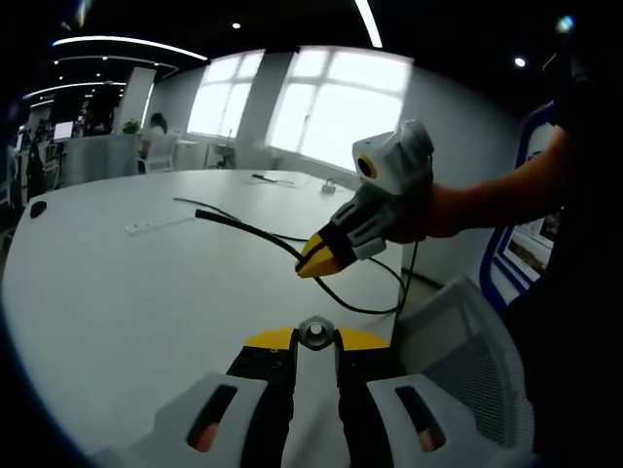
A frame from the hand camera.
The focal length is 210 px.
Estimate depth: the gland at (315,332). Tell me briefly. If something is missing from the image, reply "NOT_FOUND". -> Somewhere near 0.12 m.
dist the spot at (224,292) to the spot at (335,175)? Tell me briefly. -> 2.52 m
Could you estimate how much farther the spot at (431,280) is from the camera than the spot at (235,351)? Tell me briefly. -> Roughly 2.12 m farther from the camera.
